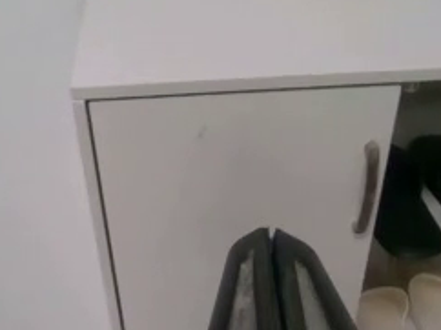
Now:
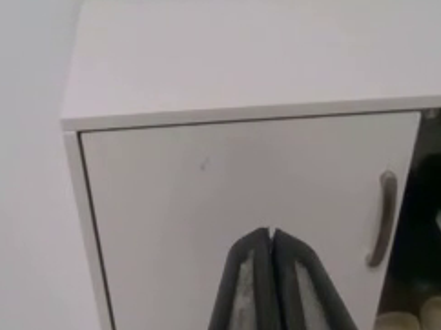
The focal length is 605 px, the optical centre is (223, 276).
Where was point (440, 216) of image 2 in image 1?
[424, 190]
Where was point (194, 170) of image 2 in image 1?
[193, 138]
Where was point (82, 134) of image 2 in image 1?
[90, 102]
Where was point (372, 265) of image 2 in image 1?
[358, 232]
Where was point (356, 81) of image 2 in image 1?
[342, 57]
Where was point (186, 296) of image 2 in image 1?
[186, 260]
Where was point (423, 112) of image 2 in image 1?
[404, 85]
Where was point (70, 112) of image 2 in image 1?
[78, 81]
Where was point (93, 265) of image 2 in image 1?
[100, 228]
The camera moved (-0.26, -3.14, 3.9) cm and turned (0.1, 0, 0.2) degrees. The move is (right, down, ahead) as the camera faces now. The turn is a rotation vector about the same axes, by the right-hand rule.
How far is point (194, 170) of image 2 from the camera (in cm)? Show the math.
Same point in image 1: (193, 138)
Lens distortion: small
With the camera's turn undone = (193, 138) rotated by (-0.1, 0, -0.2) degrees = (193, 139)
Parallax in y = 139 - 170 = -31 px
Pixels from centre = 139 - 276 = -137 px
Depth = (focal length * move down - pixels from centre * move ahead) / parallax = (605 * (-3.14) - (-137) * 3.9) / (-31) = (-1899.7 - (-534.3)) / (-31) = -1365.4 / (-31) = 44.0 cm
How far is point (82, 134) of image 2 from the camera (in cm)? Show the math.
Same point in image 1: (90, 102)
Lens distortion: small
With the camera's turn undone = (90, 102) rotated by (-0.1, 0, -0.2) degrees = (89, 104)
Parallax in y = 104 - 134 = -30 px
Pixels from centre = 104 - 276 = -172 px
Depth = (focal length * move down - pixels from centre * move ahead) / parallax = (605 * (-3.14) - (-172) * 3.9) / (-30) = (-1899.7 - (-670.8)) / (-30) = -1228.9 / (-30) = 41.0 cm
